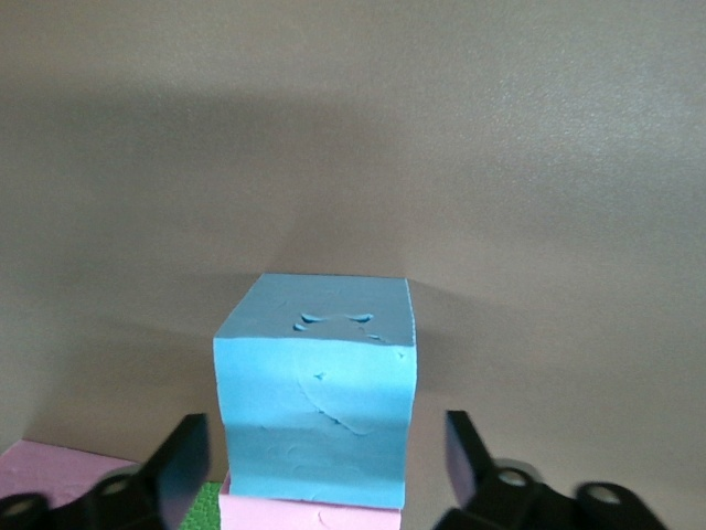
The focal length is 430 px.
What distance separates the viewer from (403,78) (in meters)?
0.154

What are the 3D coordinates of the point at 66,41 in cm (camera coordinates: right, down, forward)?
(-10.7, -8.4, 15.7)

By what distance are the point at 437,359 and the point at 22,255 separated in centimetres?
18.8

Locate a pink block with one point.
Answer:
(308, 517)

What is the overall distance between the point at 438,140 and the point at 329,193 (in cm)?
4.6

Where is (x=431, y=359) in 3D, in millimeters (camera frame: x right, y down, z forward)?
(33, 41, 188)

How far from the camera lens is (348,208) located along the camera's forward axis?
0.557 ft

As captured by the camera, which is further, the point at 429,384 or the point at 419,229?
the point at 429,384

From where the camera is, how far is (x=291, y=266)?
178 mm

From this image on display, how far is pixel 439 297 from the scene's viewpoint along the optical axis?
0.179m

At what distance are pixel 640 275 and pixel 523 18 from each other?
10.9cm

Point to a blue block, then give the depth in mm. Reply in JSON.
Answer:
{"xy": [314, 387], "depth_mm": 125}

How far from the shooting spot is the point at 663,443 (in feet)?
0.636

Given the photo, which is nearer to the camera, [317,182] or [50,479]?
[317,182]

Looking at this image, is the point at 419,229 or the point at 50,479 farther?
the point at 50,479

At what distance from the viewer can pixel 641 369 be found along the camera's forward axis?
18.3 centimetres

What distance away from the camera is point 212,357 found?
0.193 meters

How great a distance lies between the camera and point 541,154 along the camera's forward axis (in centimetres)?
15.9

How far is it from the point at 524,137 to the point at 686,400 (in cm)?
13.8
